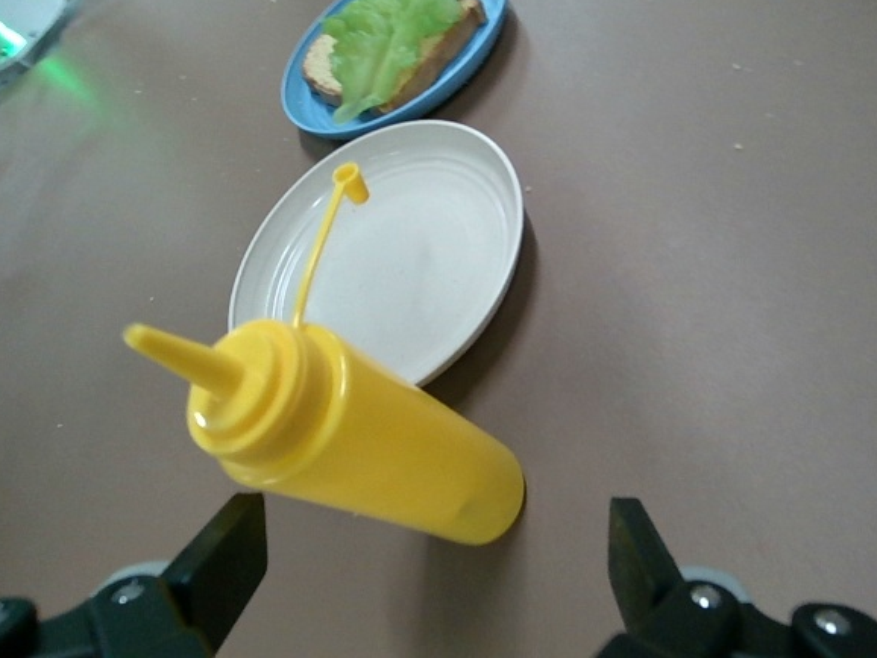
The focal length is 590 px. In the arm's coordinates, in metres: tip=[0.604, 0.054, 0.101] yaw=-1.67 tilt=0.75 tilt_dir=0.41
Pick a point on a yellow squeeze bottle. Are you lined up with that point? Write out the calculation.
Yellow squeeze bottle: at (298, 414)
Spot straight below the gripper: (556, 549)
Offset right in the picture ≈ -0.021 m
Offset up in the picture ≈ 0.019 m
Picture right, in the arm's axes = (cos(yaw), sin(yaw)) = (cos(-1.67), sin(-1.67)) = (-0.099, -0.995)
Picture up, in the arm's axes = (-sin(yaw), cos(yaw)) = (0.995, -0.099)
Move = offset right × picture right + offset up × picture up = -0.021 × (-0.099, -0.995) + 0.019 × (0.995, -0.099) = (0.021, 0.019) m
Target = tip + move = (0.604, 0.054) + (0.021, 0.019) = (0.625, 0.073) m
Distance to move = √(0.021² + 0.019²) = 0.028 m
Lined up (within 0.02 m)? 0.028 ≥ 0.02, so no
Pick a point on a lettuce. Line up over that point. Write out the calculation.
Lettuce: at (381, 28)
Spot straight below the gripper: (556, 549)
Offset right in the picture ≈ -0.095 m
Offset up in the picture ≈ 0.359 m
Picture right, in the arm's axes = (cos(yaw), sin(yaw)) = (cos(-1.67), sin(-1.67)) = (-0.099, -0.995)
Picture up, in the arm's axes = (-sin(yaw), cos(yaw)) = (0.995, -0.099)
Move = offset right × picture right + offset up × picture up = -0.095 × (-0.099, -0.995) + 0.359 × (0.995, -0.099) = (0.367, 0.059) m
Target = tip + move = (0.604, 0.054) + (0.367, 0.059) = (0.971, 0.113) m
Distance to move = √(0.367² + 0.059²) = 0.372 m
Lined up to begin with (within 0.02 m)? 0.372 ≥ 0.02, so no
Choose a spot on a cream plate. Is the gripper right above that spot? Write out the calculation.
Cream plate: at (414, 270)
Spot straight below the gripper: (556, 549)
Offset right in the picture ≈ -0.074 m
Offset up in the picture ≈ 0.157 m
Picture right, in the arm's axes = (cos(yaw), sin(yaw)) = (cos(-1.67), sin(-1.67)) = (-0.099, -0.995)
Picture up, in the arm's axes = (-sin(yaw), cos(yaw)) = (0.995, -0.099)
Move = offset right × picture right + offset up × picture up = -0.074 × (-0.099, -0.995) + 0.157 × (0.995, -0.099) = (0.164, 0.058) m
Target = tip + move = (0.604, 0.054) + (0.164, 0.058) = (0.768, 0.112) m
Distance to move = √(0.164² + 0.058²) = 0.174 m
Lined up (within 0.02 m)? 0.174 ≥ 0.02, so no
